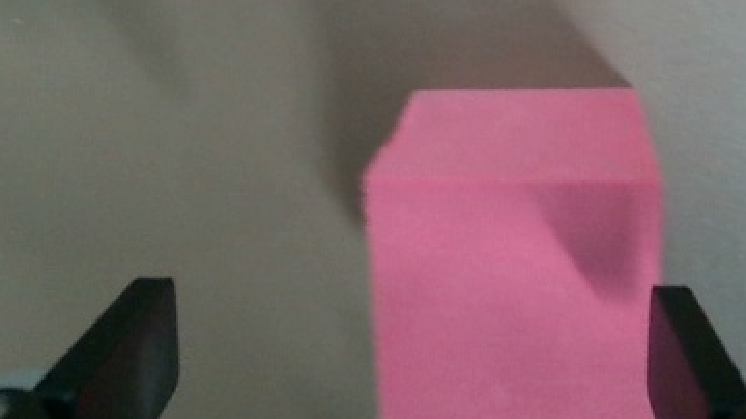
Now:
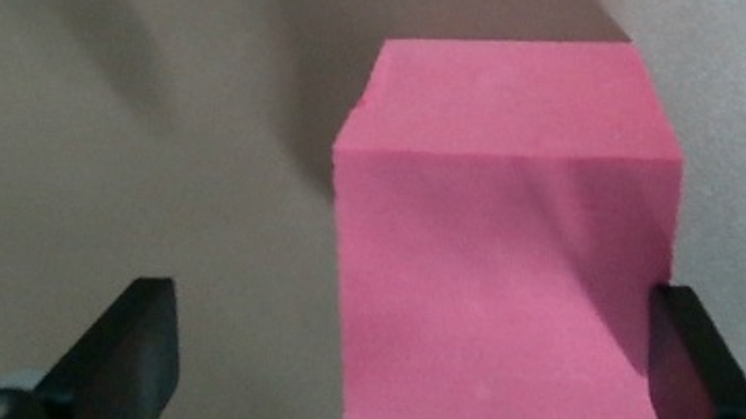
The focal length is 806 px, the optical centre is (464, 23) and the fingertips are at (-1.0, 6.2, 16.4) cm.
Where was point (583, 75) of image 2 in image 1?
[588, 117]
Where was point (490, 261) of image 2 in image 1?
[503, 278]
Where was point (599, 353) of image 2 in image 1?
[603, 360]
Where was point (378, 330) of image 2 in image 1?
[406, 340]
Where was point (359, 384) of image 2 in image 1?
[391, 389]
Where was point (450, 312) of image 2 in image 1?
[469, 323]
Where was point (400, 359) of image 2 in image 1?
[426, 366]
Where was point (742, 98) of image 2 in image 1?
[736, 136]
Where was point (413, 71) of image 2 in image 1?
[438, 115]
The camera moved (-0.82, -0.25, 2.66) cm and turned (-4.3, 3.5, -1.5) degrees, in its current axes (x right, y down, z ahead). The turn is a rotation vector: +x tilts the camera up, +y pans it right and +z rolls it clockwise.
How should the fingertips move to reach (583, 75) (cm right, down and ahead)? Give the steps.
In image 1: (588, 117)
Lens distortion: small
Without the rotation = (588, 117) rotated by (4.3, -3.5, 1.5) degrees = (536, 58)
Disparity in x = 536 − 583 = -47 px
Pixels from centre = 536 − 464 = 72 px
Depth = (focal length × move right − pixels from centre × move ahead) / disparity = (806 × (-0.82) − 72 × 2.66) / (-47) = (-660.92 − 191.52) / (-47) = -852.44 / (-47) = 18.1 cm
Right of the camera = (x − centre x) × depth / focal length = (583 − 464) × 18.1 / 806 = 2.7 cm
Down from the camera = (y − centre y) × depth / focal length = (75 − 23) × 18.1 / 806 = 1.2 cm
Offset = (right, down, depth) − fingertips = (2.7, 1.2, 18.1) − (-1.0, 6.2, 16.4) = (3.7, -5.0, 1.7) cm
Between the fingers? no
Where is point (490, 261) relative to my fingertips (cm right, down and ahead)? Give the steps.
In image 1: (503, 278)
Lens distortion: small
Without the rotation = (503, 278) rotated by (4.3, -3.5, 1.5) degrees = (448, 213)
Disparity in y = 213 − 261 = -48 px
Pixels from centre = 213 − 23 = 190 px
Depth = (focal length × move down − pixels from centre × move ahead) / disparity = (806 × (-0.25) − 190 × 2.66) / (-48) = (-201.5 − 505.4) / (-48) = -706.9 / (-48) = 14.7 cm
Right of the camera = (x − centre x) × depth / focal length = (490 − 464) × 14.7 / 806 = 0.5 cm
Down from the camera = (y − centre y) × depth / focal length = (261 − 23) × 14.7 / 806 = 4.3 cm
Offset = (right, down, depth) − fingertips = (0.5, 4.3, 14.7) − (-1.0, 6.2, 16.4) = (1.5, -1.9, -1.7) cm
Between the fingers? no
